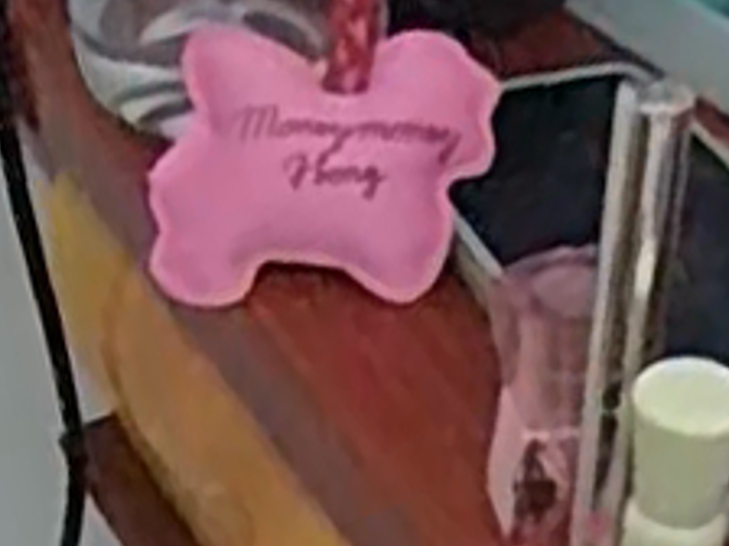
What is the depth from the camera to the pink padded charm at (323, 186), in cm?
46.8
